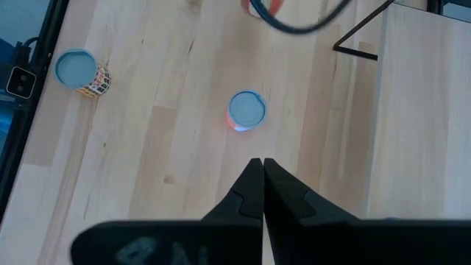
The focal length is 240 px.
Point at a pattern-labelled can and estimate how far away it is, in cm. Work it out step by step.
Location: (246, 113)
Edge pixels: (246, 90), (246, 130)
Size in pixels = 130 − 90 = 40 px
True size ≈ 6.9 cm
Depth = focal length × true size ÷ size in pixels = 240 × 6.9 ÷ 40 = 41.4 cm
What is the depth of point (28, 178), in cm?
39.2
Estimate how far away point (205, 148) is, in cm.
43.1
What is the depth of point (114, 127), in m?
0.416
